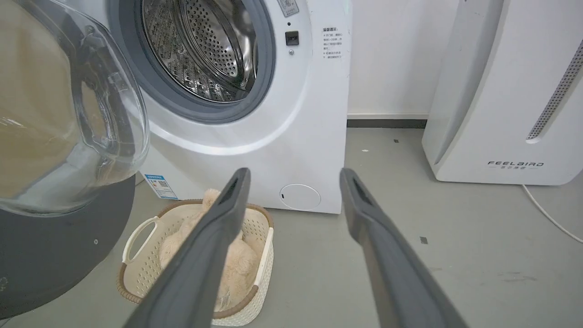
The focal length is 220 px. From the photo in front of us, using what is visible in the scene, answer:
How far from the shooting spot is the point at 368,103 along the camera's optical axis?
0.930 meters

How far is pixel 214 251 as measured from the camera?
7.0 centimetres

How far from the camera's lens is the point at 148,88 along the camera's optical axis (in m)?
0.499

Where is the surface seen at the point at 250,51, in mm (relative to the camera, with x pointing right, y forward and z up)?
(-139, 762, 377)

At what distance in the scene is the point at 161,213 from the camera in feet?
1.760

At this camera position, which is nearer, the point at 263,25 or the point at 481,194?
the point at 263,25

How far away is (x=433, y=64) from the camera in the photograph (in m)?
0.790

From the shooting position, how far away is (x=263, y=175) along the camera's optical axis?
58.1cm

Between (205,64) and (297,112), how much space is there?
50.3cm

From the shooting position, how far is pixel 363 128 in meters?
1.014

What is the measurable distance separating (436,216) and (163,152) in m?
0.775

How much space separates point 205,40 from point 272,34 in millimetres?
495

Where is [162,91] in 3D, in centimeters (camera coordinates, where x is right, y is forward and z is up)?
(-29.8, 51.3, 16.1)

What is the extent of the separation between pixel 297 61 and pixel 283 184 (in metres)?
0.308

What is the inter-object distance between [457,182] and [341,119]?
0.535m

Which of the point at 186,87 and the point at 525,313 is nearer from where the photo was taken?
the point at 525,313

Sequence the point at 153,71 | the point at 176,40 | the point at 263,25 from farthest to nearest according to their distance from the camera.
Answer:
the point at 176,40 > the point at 153,71 > the point at 263,25

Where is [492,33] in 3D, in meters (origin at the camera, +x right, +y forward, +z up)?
(0.425, 0.449, 0.268)

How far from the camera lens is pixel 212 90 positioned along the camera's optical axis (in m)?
0.753

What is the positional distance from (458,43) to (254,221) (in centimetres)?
68.4

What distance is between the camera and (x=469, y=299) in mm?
454

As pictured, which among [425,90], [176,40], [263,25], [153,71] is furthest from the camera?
[425,90]

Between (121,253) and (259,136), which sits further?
(121,253)
